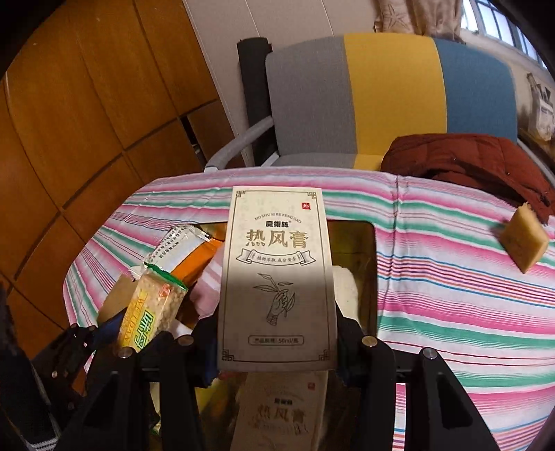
The photo places the container at (x=368, y=278) at a depth of 16.8 centimetres.
In the real scene, the spot at pixel (x=235, y=65) and the container at (x=368, y=278) are separated by 140.1 centimetres, point to point.
From where the picture was taken, the spot at pixel (x=119, y=322) is about 14.2 centimetres away.
The spot at pixel (x=199, y=171) sits 116.5 centimetres from the camera.
The range from the camera to the spot at pixel (x=235, y=65) is 94.5 centimetres.
Measured in 3D, the distance from the spot at pixel (x=119, y=322) to the spot at pixel (x=319, y=121) is 91.8 centimetres.
From the look of it, the spot at pixel (x=174, y=261) is 23.0 centimetres from the camera.
